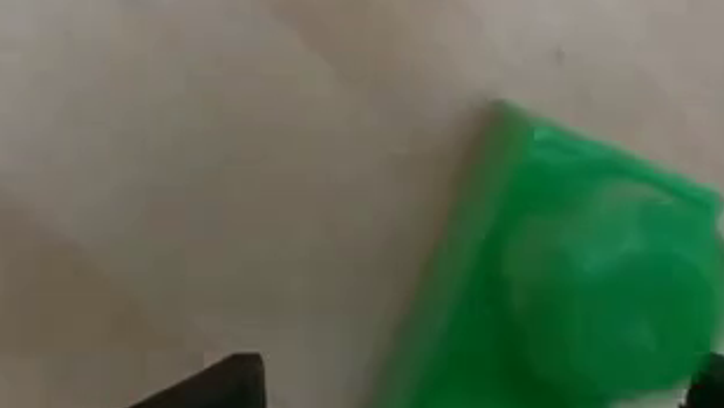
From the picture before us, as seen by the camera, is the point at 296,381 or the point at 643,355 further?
the point at 296,381

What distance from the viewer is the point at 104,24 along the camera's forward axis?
11.0 centimetres

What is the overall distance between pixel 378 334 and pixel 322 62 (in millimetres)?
45

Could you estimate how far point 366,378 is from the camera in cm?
12.6

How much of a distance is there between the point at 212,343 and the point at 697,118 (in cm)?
8.6

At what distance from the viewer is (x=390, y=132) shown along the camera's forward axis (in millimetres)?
116

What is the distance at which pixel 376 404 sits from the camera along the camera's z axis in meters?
0.125

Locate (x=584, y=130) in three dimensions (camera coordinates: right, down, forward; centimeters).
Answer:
(3.5, -1.2, 11.8)

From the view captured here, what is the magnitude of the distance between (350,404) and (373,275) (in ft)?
0.077

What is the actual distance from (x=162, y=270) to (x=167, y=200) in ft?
0.037

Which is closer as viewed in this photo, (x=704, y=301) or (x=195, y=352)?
(x=704, y=301)

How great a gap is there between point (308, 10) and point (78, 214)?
0.046 meters

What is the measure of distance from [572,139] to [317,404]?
6.0 centimetres

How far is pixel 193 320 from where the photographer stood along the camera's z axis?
0.121m

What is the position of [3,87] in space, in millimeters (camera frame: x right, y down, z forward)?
(-50, -16, 111)

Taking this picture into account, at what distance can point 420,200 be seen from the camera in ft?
0.391

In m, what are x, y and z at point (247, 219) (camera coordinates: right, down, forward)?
(-0.017, 0.003, 0.118)

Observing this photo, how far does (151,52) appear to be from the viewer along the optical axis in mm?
111

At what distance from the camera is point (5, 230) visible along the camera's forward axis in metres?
0.116

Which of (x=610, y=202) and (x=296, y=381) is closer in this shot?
(x=610, y=202)

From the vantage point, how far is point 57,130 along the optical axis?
0.113 meters
